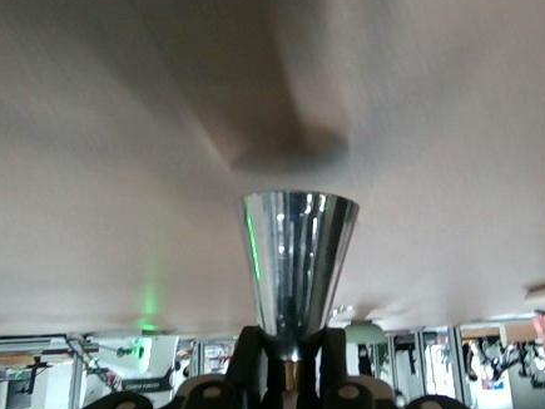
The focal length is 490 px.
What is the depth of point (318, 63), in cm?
10.4
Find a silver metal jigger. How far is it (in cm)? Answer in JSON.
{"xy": [297, 228], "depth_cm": 14.0}
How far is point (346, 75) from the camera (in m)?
0.109
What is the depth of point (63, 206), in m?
0.190
